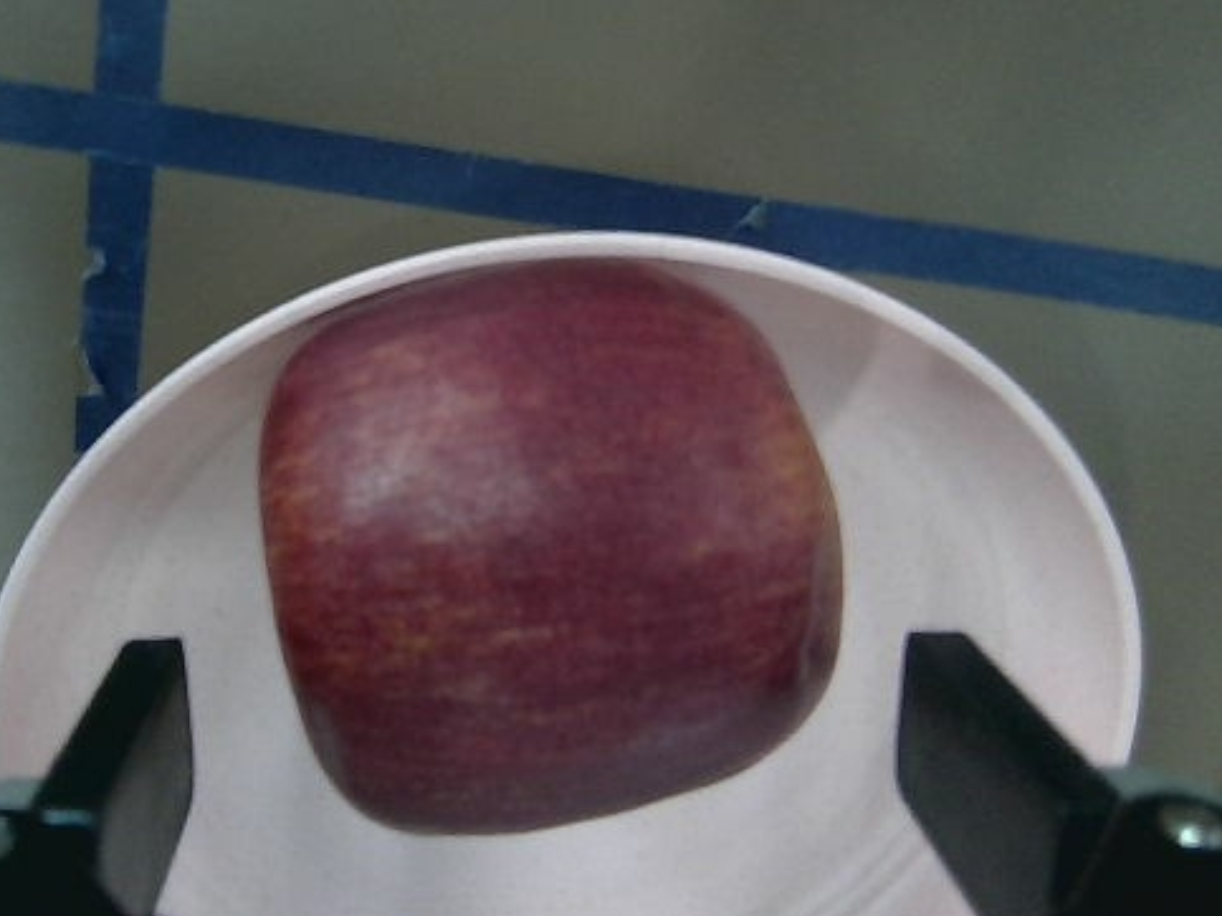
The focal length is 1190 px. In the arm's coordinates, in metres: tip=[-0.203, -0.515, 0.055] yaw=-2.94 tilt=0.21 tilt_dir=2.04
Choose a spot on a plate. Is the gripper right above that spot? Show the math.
Plate: at (785, 876)
Where the gripper would land: (540, 667)
Offset right in the image ≈ 0.056 m
Offset up in the image ≈ -0.092 m
Image right, in the arm's axes = (cos(yaw), sin(yaw)) = (cos(-2.94), sin(-2.94)) = (-0.980, -0.200)
Image up, in the arm's axes = (-sin(yaw), cos(yaw)) = (0.200, -0.980)
Move = offset right × image right + offset up × image up = 0.056 × (-0.980, -0.200) + (-0.092) × (0.200, -0.980) = (-0.073, 0.079) m
Target = tip + move = (-0.203, -0.515) + (-0.073, 0.079) = (-0.276, -0.436) m
Length of the move = √((-0.073)² + 0.079²) = 0.108 m
Lined up (within 0.02 m)? 0.108 ≥ 0.02, so no
